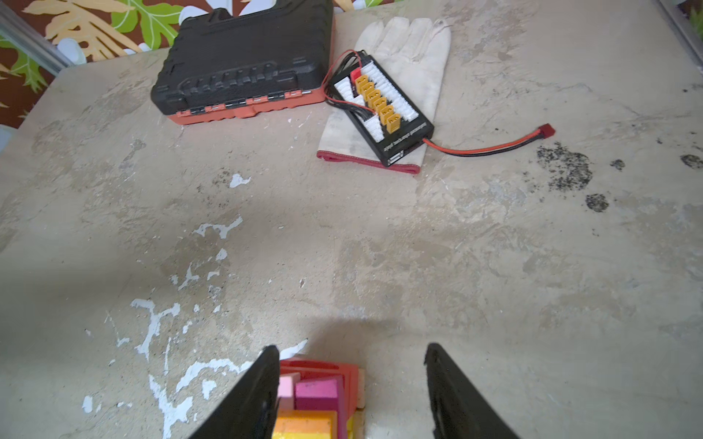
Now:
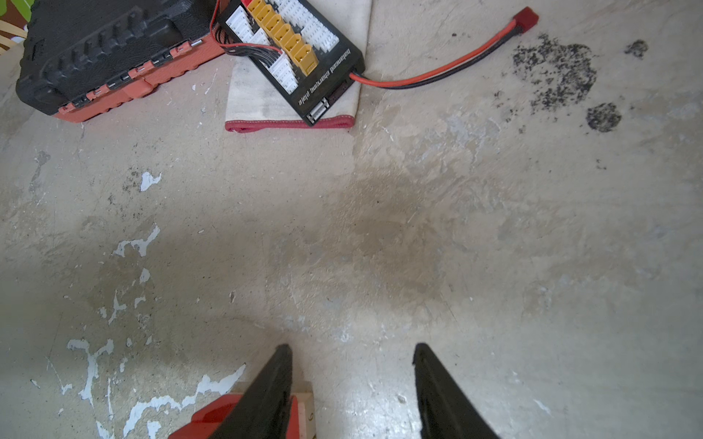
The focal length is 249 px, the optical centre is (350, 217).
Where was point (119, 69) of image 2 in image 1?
[240, 96]
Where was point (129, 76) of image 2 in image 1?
[245, 102]
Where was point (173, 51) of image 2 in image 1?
[286, 93]
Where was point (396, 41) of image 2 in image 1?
[454, 124]
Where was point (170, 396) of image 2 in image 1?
[230, 359]
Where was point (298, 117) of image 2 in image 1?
[376, 159]
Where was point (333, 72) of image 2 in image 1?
[412, 135]
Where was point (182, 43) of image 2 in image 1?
[295, 90]
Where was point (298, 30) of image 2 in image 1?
[389, 102]
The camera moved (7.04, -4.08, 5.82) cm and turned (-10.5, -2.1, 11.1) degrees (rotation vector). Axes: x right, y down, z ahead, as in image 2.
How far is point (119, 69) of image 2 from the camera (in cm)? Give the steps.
In image 1: (240, 96)
Lens distortion: small, but non-square pixels can throw off triangulation
Depth ≈ 26.2 cm
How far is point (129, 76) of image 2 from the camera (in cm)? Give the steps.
In image 1: (245, 102)
Lens distortion: small, but non-square pixels can throw off triangulation
Depth ≈ 26.9 cm
